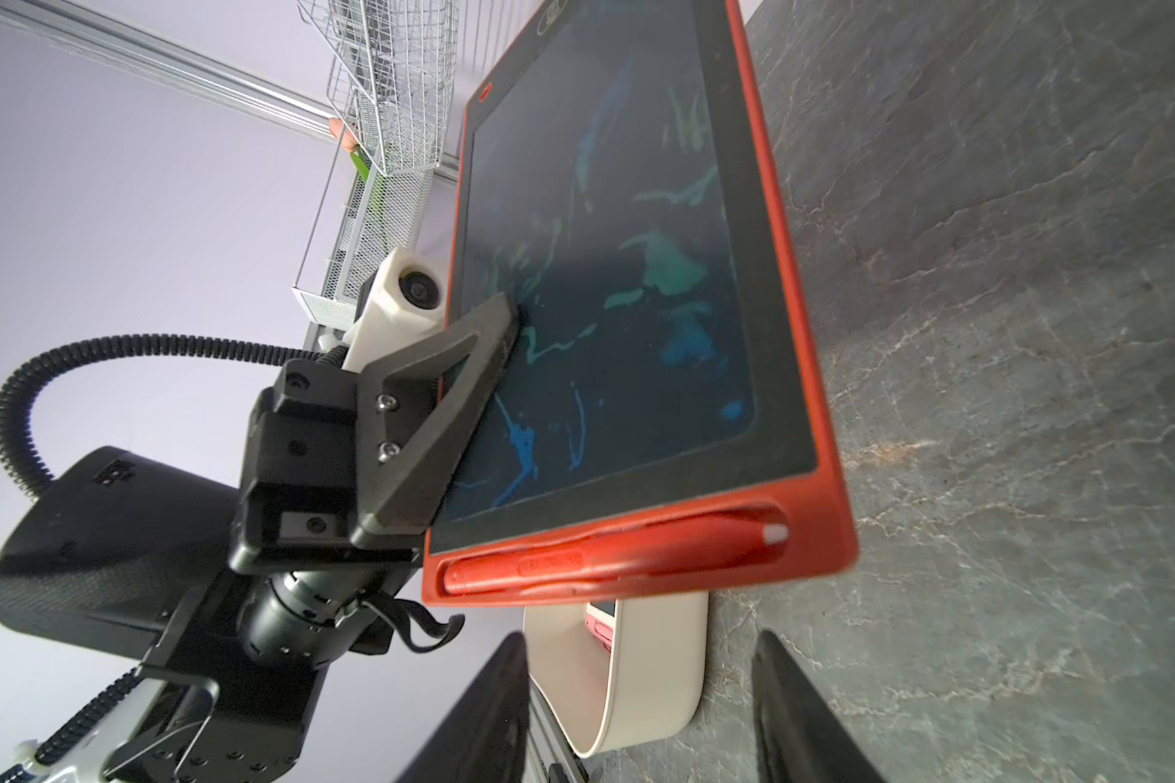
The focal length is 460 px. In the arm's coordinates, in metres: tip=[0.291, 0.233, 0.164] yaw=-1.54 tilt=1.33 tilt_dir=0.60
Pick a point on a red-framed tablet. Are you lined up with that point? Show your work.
Red-framed tablet: at (647, 473)
Going straight down, the gripper lands at: (1068, 660)
Gap right in the picture ≈ 0.018 m, ignoring height (the point only appears left of the landing spot because of the viewpoint)
Gap up in the picture ≈ 0.030 m
Picture right, in the arm's axes = (cos(yaw), sin(yaw)) = (cos(-1.54), sin(-1.54)) = (0.031, -1.000)
Picture up, in the arm's axes = (-sin(yaw), cos(yaw)) = (1.000, 0.031)
Move = gap right · picture right + gap up · picture up = 0.018 · (0.031, -1.000) + 0.030 · (1.000, 0.031) = (0.031, -0.017) m
Goal = tip + move = (0.291, 0.233) + (0.031, -0.017) = (0.322, 0.216) m
Length of the move = √(0.031² + (-0.017)²) = 0.035 m
Lined up (within 0.02 m)? 0.035 ≥ 0.02, so no
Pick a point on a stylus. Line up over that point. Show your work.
Stylus: at (711, 541)
Going straight down, the gripper lands at: (1068, 660)
Gap right in the picture ≈ 0.029 m, ignoring height (the point only appears left of the landing spot because of the viewpoint)
Gap up in the picture ≈ 0.016 m
Picture right, in the arm's axes = (cos(yaw), sin(yaw)) = (cos(-1.54), sin(-1.54)) = (0.031, -1.000)
Picture up, in the arm's axes = (-sin(yaw), cos(yaw)) = (1.000, 0.031)
Move = gap right · picture right + gap up · picture up = 0.029 · (0.031, -1.000) + 0.016 · (1.000, 0.031) = (0.017, -0.029) m
Goal = tip + move = (0.291, 0.233) + (0.017, -0.029) = (0.308, 0.204) m
Length of the move = √(0.017² + (-0.029)²) = 0.034 m
Lined up to begin with (within 0.02 m)? 0.034 ≥ 0.02, so no
